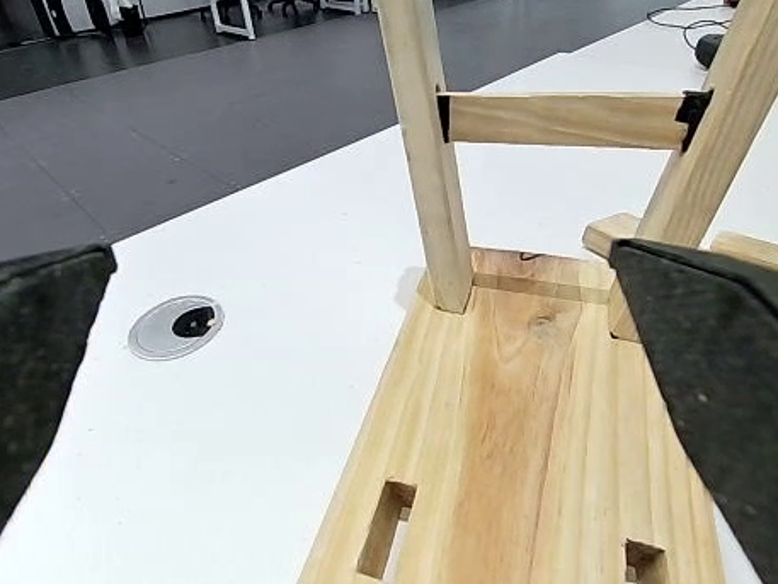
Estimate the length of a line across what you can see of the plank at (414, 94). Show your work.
Physical size ≈ 2.2 cm
Edges: (396, 98), (443, 89)
Apparent size = sqrt((443 - 396)^2 + (98 - 89)^2) = 48 px
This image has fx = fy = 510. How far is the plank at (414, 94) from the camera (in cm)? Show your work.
Distance = focal length * physical size / apparent size = 510 * 2.2 / 48 = 23.4 cm
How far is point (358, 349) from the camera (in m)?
0.325
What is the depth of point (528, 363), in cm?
25.8
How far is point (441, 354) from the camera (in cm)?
27.3
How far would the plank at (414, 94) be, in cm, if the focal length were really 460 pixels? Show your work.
Distance = focal length * physical size / apparent size = 460 * 2.2 / 48 = 21.1 cm
